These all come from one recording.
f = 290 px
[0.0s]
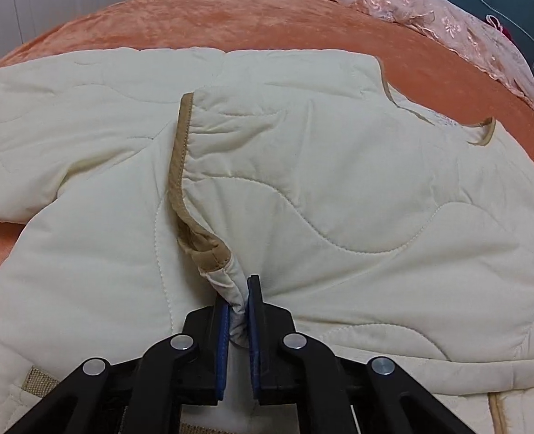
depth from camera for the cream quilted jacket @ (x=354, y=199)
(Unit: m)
approx. 0.135 meters
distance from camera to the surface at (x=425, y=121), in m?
approx. 0.216 meters
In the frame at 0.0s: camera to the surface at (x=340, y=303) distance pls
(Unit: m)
approx. 0.112 meters
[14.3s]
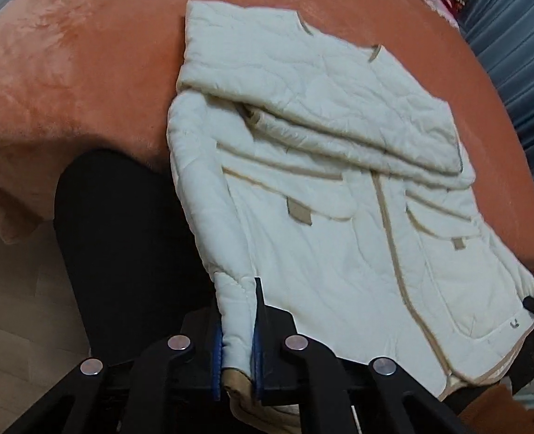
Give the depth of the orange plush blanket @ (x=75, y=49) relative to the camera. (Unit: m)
approx. 0.255 meters
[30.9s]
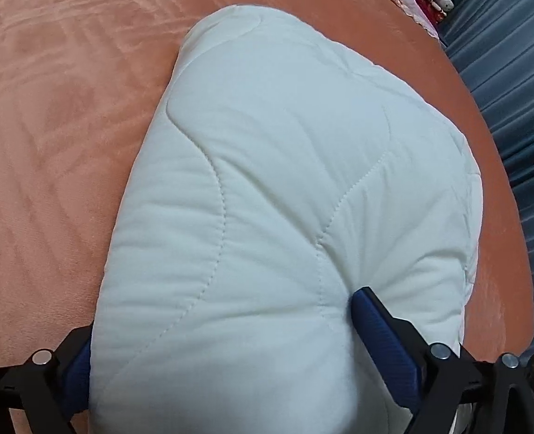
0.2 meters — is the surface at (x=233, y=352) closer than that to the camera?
yep
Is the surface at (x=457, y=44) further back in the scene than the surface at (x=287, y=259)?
yep
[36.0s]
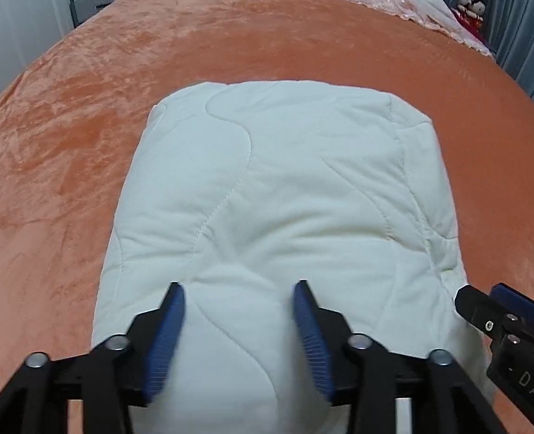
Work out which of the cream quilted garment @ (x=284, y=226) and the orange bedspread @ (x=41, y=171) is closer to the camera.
the cream quilted garment
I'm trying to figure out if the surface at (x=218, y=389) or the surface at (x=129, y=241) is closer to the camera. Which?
the surface at (x=218, y=389)
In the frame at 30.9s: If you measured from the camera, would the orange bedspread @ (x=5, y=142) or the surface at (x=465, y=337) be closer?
the orange bedspread @ (x=5, y=142)
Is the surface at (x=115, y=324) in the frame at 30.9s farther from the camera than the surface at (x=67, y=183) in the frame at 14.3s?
nope
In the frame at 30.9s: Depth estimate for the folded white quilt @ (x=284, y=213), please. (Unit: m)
approx. 0.112 meters
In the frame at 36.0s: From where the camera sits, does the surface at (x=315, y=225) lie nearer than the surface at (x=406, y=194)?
yep
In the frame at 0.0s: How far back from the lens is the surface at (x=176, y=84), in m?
approx. 0.182 meters
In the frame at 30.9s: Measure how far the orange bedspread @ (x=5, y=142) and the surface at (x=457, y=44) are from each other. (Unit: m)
approx. 2.289 meters
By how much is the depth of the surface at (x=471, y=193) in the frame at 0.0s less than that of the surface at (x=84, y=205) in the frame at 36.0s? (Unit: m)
0.085 meters
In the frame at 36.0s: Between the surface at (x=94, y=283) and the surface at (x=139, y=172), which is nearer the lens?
the surface at (x=139, y=172)
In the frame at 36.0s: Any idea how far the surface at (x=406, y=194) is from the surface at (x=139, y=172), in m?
approx. 0.162 meters
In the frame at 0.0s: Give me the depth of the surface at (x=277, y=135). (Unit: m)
approx. 0.145 meters
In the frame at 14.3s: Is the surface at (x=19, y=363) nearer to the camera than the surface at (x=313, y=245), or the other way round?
the surface at (x=313, y=245)
